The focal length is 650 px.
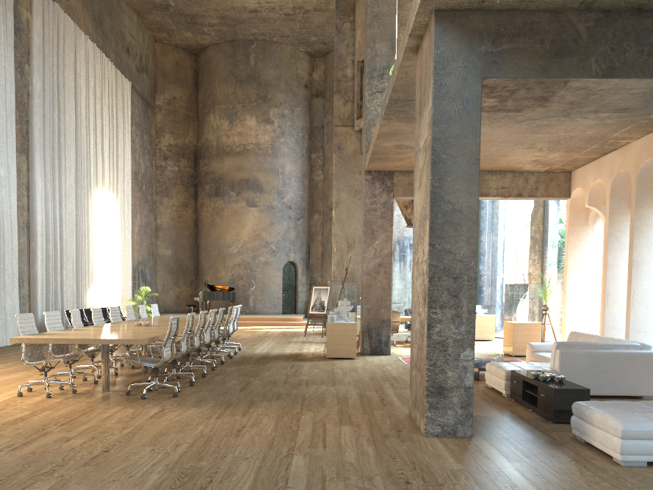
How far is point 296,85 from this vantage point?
28.5m

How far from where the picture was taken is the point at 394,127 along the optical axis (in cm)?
1024

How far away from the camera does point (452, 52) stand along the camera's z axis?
6.10m

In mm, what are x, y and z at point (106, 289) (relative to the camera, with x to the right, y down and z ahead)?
(-6991, 1391, 20334)

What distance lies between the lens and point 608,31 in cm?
611

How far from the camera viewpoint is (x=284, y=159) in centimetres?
2785

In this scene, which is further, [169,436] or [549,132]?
[549,132]

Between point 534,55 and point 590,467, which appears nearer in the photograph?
point 590,467

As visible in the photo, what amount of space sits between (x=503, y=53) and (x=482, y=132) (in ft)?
14.8

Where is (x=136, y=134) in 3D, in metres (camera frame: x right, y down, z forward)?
(-7.15, -4.10, 24.99)

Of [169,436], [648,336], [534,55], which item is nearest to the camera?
[169,436]

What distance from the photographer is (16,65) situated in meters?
15.5

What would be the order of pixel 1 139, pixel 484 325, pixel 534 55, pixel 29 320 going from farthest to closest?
pixel 484 325, pixel 1 139, pixel 29 320, pixel 534 55

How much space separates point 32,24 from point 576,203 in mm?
13166

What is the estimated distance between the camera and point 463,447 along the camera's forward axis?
5.46m

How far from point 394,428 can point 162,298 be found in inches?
886

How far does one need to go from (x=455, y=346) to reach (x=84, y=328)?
234 inches

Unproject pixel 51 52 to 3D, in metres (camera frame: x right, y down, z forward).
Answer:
(-7.01, -4.85, 17.14)

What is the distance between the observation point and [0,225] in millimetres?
13886

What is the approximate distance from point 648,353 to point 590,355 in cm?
74

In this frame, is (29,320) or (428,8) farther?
(29,320)

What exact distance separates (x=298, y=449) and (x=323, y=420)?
1.28m

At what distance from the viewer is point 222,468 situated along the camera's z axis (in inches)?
184
